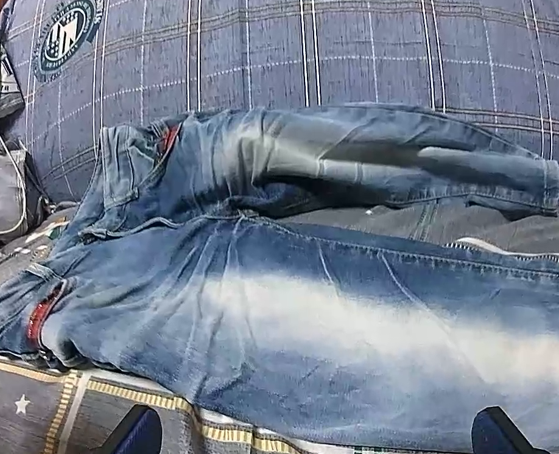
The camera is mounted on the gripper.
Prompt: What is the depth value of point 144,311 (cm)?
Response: 24.0 cm

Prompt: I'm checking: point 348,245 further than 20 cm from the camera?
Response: yep

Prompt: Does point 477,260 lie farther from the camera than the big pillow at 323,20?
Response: nope

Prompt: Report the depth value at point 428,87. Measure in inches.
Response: 17.4 in

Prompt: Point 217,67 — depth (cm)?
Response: 48.1 cm

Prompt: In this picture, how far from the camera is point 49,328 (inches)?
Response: 8.3 in

